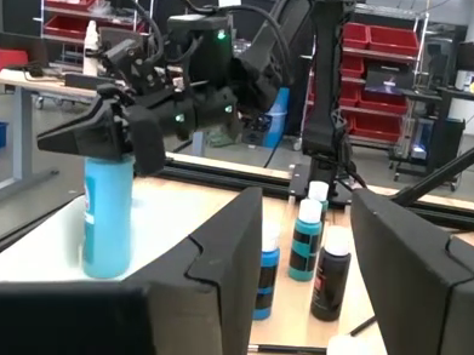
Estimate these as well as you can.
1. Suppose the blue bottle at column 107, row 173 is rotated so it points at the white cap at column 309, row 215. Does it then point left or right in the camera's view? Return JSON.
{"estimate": "right"}
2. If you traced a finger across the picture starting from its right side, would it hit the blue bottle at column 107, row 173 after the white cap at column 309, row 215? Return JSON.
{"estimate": "yes"}
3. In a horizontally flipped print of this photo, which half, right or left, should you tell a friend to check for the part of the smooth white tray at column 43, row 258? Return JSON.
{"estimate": "right"}
